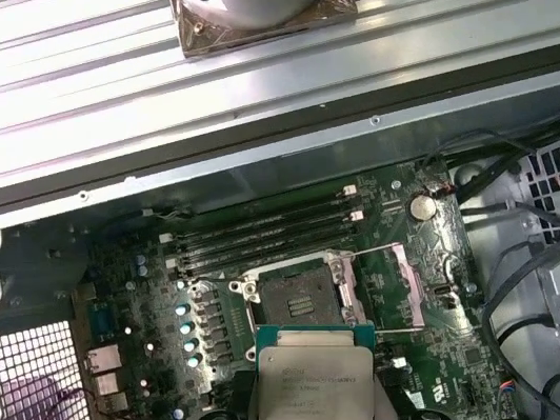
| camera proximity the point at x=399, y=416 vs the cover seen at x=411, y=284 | the point at x=399, y=416 |
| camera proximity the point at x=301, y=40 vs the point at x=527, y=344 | the point at x=527, y=344 |
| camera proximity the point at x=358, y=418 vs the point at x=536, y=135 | the point at x=358, y=418 |
